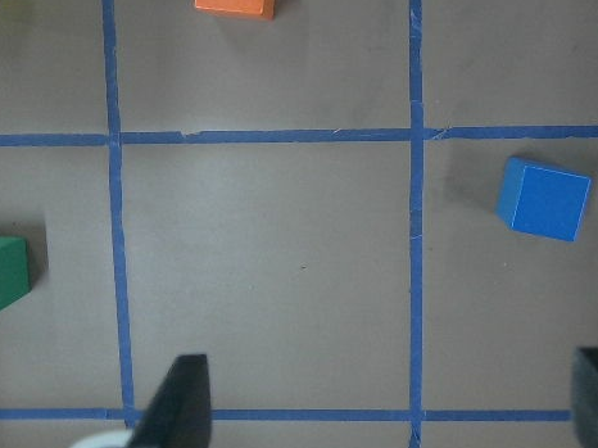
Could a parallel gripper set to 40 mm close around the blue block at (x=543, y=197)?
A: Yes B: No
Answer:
B
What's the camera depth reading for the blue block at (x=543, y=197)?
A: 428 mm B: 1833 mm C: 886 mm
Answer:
A
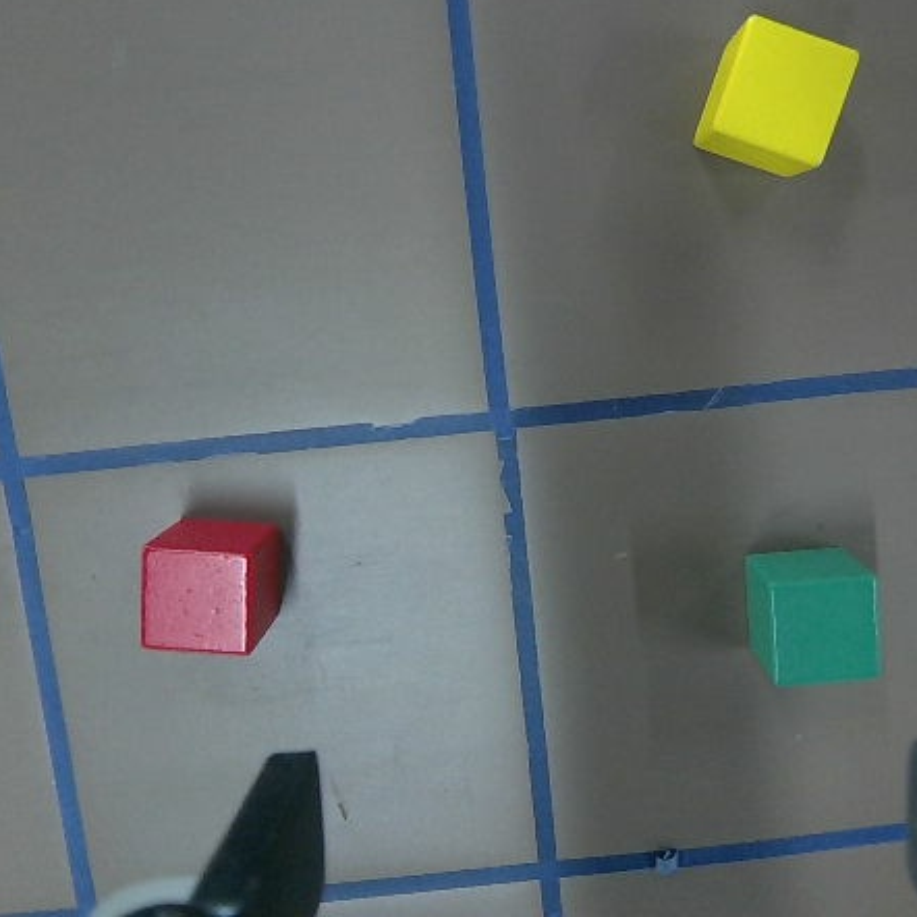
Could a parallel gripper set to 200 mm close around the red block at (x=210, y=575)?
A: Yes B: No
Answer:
A
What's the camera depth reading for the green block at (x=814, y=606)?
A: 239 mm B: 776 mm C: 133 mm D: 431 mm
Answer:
D
